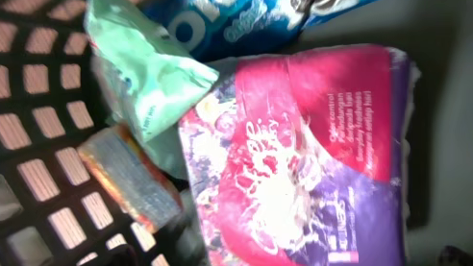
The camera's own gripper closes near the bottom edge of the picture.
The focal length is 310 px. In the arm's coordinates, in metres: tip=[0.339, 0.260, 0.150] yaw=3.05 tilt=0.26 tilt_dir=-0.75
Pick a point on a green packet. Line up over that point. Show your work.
Green packet: at (159, 81)
Going straight down, the gripper lands at: (309, 182)
Gap right in the image ≈ -0.074 m
Gap up in the image ≈ 0.048 m
Image right, in the arm's axes = (cos(yaw), sin(yaw)) = (cos(3.05), sin(3.05)) = (-0.996, 0.091)
Image up, in the arm's axes = (-sin(yaw), cos(yaw)) = (-0.091, -0.996)
Move = gap right × image right + gap up × image up = -0.074 × (-0.996, 0.091) + 0.048 × (-0.091, -0.996) = (0.069, -0.055) m
Target = tip + move = (0.339, 0.260) + (0.069, -0.055) = (0.408, 0.205) m
Distance to move = √(0.069² + (-0.055)²) = 0.088 m
Lined up to begin with (within 0.02 m)? 0.088 ≥ 0.02, so no
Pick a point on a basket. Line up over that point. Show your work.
Basket: at (38, 108)
Going straight down, the gripper lands at: (309, 182)
Gap right in the image ≈ -0.179 m
Gap up in the image ≈ 0.028 m
Image right, in the arm's axes = (cos(yaw), sin(yaw)) = (cos(3.05), sin(3.05)) = (-0.996, 0.091)
Image up, in the arm's axes = (-sin(yaw), cos(yaw)) = (-0.091, -0.996)
Move = gap right × image right + gap up × image up = -0.179 × (-0.996, 0.091) + 0.028 × (-0.091, -0.996) = (0.176, -0.044) m
Target = tip + move = (0.339, 0.260) + (0.176, -0.044) = (0.515, 0.216) m
Distance to move = √(0.176² + (-0.044)²) = 0.181 m
Lined up to begin with (within 0.02 m)? 0.181 ≥ 0.02, so no
